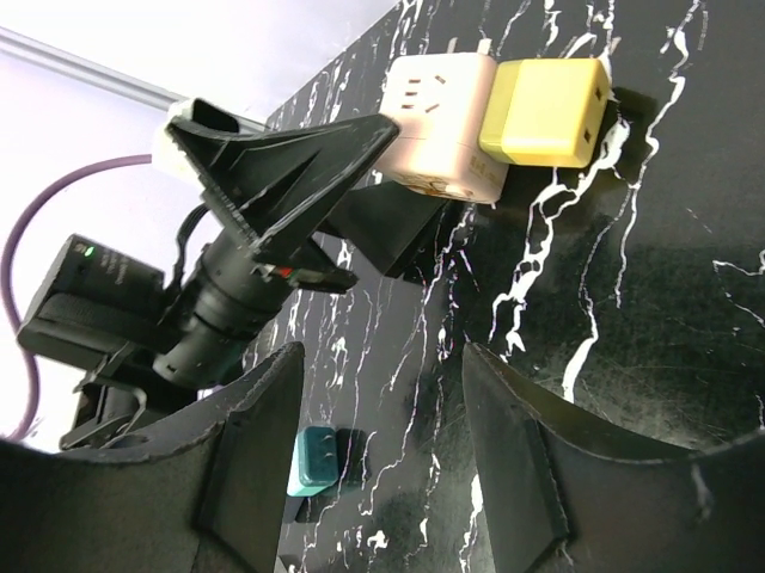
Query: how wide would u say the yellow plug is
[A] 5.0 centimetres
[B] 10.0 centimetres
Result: A
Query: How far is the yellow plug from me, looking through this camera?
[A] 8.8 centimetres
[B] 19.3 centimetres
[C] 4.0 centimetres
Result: B
